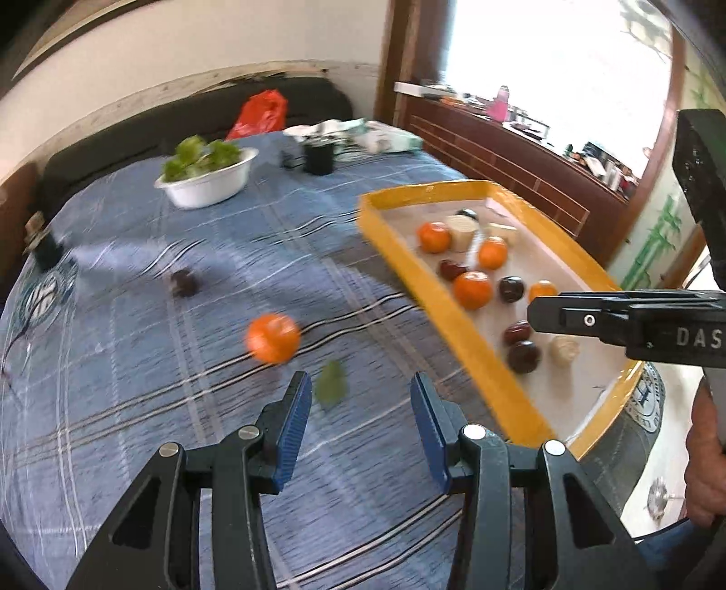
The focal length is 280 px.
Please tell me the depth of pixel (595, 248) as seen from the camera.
66.7 cm

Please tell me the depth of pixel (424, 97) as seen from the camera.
100.8 cm

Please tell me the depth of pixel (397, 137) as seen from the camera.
49.1 cm

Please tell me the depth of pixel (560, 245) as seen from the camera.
29.4 cm

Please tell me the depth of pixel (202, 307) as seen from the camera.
22.3 cm

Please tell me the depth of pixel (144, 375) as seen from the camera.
17.1 cm

